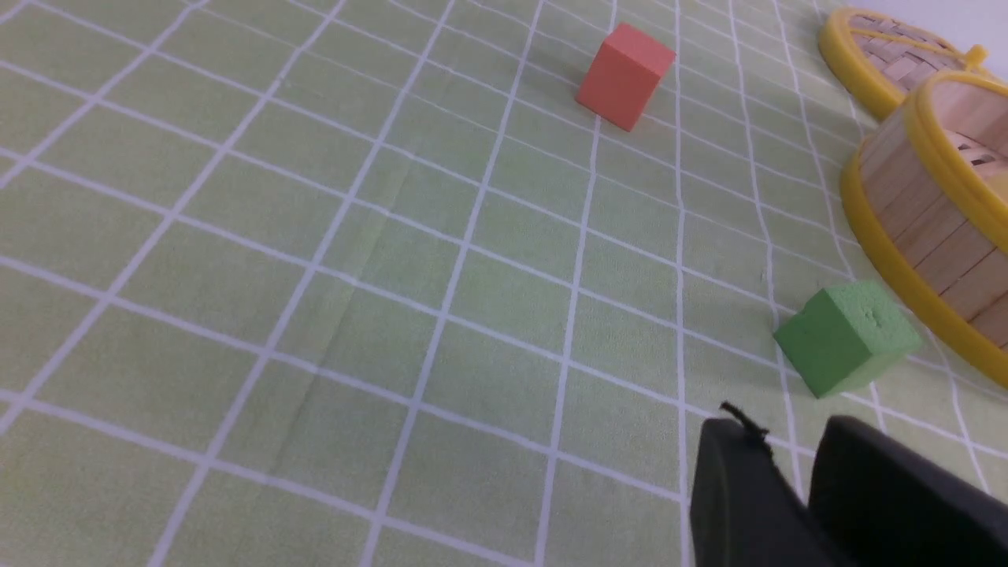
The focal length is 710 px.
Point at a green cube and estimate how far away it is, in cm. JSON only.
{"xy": [846, 339], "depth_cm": 29.8}
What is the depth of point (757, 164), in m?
0.438
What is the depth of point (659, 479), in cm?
25.9
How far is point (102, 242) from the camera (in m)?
0.241
